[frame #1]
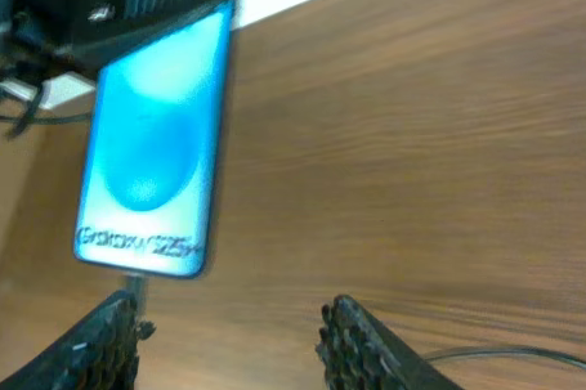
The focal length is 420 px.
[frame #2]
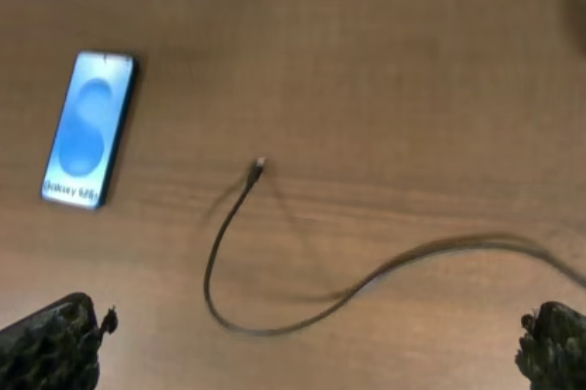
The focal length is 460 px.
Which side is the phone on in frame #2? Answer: left
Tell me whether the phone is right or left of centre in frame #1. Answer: left
